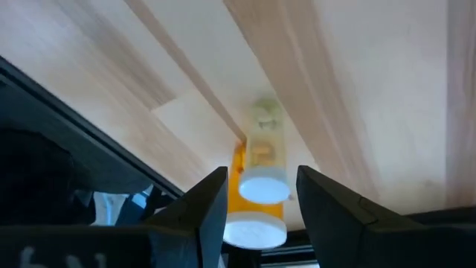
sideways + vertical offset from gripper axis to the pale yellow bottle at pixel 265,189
right: 0.1 inches and down: 0.8 inches
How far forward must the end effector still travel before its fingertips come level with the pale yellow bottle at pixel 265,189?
0.8 inches
